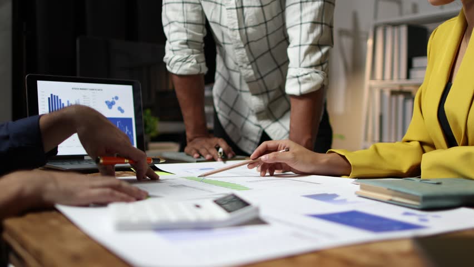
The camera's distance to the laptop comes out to 1.37 m.
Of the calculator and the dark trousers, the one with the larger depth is the dark trousers.
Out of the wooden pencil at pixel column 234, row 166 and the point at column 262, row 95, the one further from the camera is the point at column 262, row 95.
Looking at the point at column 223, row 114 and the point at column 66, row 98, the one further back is the point at column 223, row 114.
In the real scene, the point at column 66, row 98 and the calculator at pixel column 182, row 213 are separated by 0.61 m, point to point.
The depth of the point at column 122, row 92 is 1.41 m.
